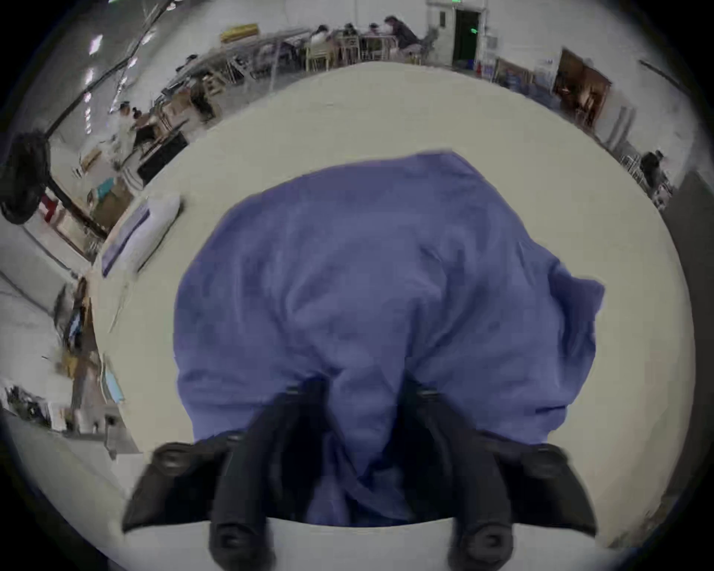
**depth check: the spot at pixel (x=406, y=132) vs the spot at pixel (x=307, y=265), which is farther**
The spot at pixel (x=406, y=132)

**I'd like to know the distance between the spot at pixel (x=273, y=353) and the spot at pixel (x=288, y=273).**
4.4 centimeters

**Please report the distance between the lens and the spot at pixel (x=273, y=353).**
10.4 centimeters

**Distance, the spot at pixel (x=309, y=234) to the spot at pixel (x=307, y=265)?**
1.7 centimeters

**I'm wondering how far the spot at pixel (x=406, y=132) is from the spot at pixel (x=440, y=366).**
26.7 centimeters

